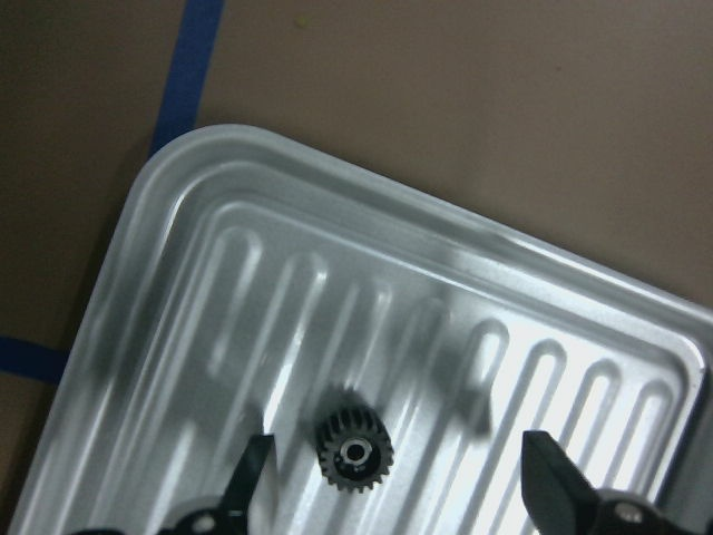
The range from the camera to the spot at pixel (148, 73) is 14.4 centimeters.
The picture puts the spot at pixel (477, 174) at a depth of 15.8 centimeters.
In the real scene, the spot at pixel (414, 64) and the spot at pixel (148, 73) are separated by 7.6 centimeters, point to point.
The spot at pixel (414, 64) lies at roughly 15.3 centimeters from the camera.
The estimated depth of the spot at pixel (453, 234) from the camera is 15.4 centimeters.
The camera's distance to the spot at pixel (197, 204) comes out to 14.5 centimeters.
